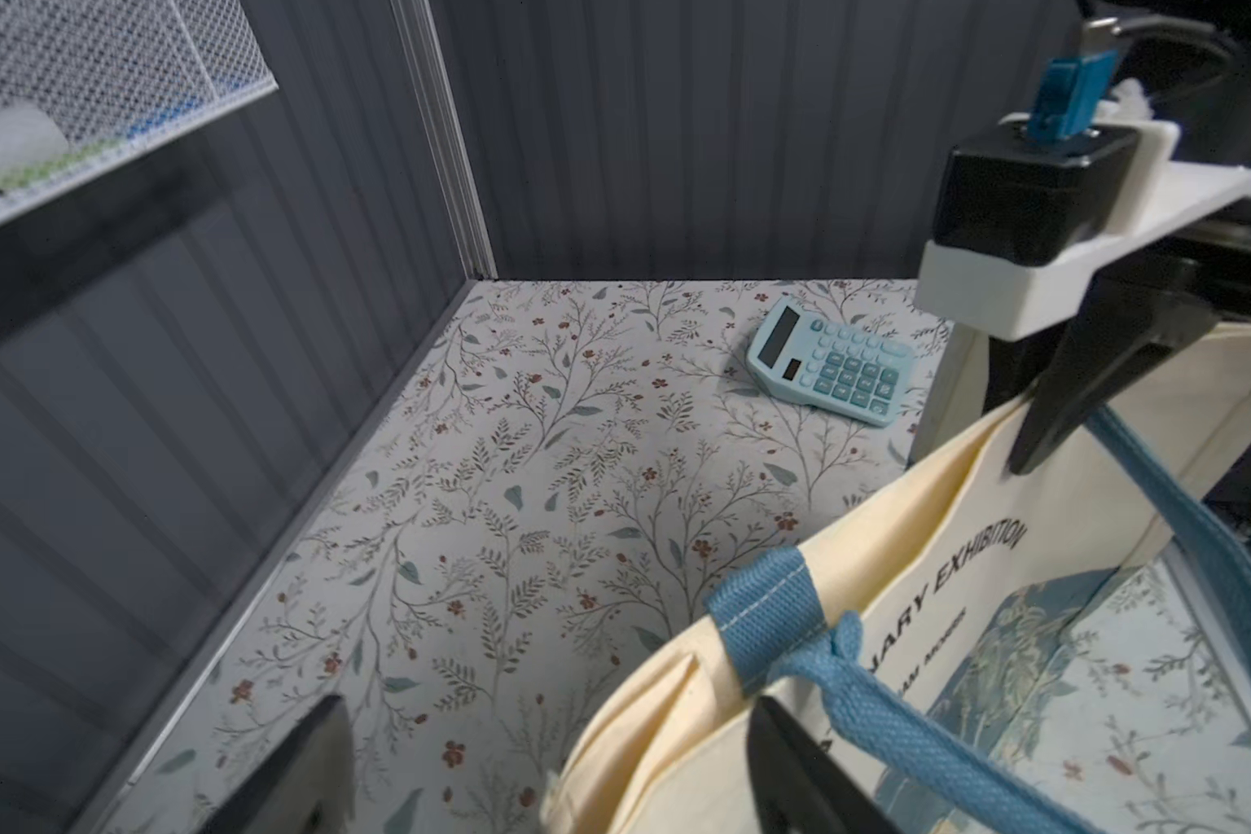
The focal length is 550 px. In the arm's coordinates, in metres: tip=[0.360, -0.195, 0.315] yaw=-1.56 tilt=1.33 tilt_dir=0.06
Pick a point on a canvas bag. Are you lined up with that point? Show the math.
Canvas bag: pixel (645, 809)
Spot straight below the gripper: (591, 824)
Gap right in the picture ≈ 0.013 m
Gap up in the picture ≈ 0.002 m
Picture right, in the arm's axes = (cos(yaw), sin(yaw)) = (cos(-1.56), sin(-1.56)) = (0.011, -1.000)
Picture up, in the arm's axes = (-sin(yaw), cos(yaw)) = (1.000, 0.011)
Move = gap right × picture right + gap up × picture up = 0.013 × (0.011, -1.000) + 0.002 × (1.000, 0.011) = (0.002, -0.013) m
Goal = tip + move = (0.360, -0.195) + (0.002, -0.013) = (0.362, -0.208) m
Distance to move = √(0.002² + (-0.013)²) = 0.013 m
Lined up (within 0.02 m)? 0.013 < 0.02, so yes
